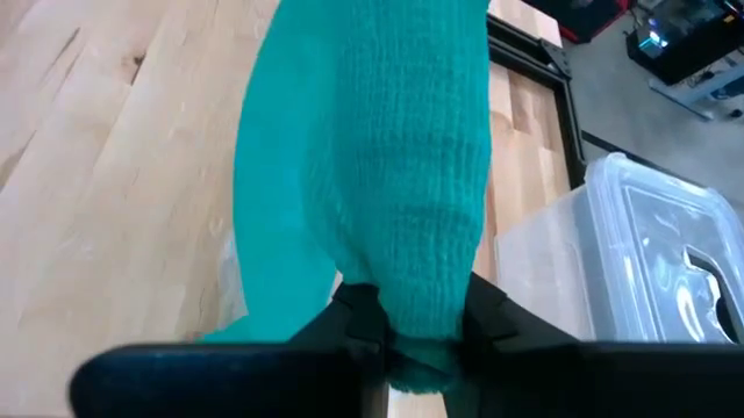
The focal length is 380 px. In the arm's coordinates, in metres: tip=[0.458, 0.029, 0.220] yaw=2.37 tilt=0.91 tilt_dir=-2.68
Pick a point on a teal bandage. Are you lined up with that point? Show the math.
Teal bandage: at (372, 174)
Where the gripper would land if lowered straight down: (408, 269)
Error right in the image ≈ -0.024 m
Error up in the image ≈ 0.009 m
Image right, in the arm's axes = (cos(yaw), sin(yaw)) = (cos(2.37), sin(2.37)) = (-0.717, 0.697)
Image up, in the arm's axes = (-sin(yaw), cos(yaw)) = (-0.697, -0.717)
Move = error right * image right + error up * image up = -0.024 * (-0.717, 0.697) + 0.009 * (-0.697, -0.717) = (0.011, -0.023) m
Goal = tip + move = (0.458, 0.029) + (0.011, -0.023) = (0.469, 0.006) m
Length of the move = sqrt(0.011^2 + (-0.023)^2) = 0.025 m
Lined up (within 0.02 m)? 0.025 >= 0.02, so no
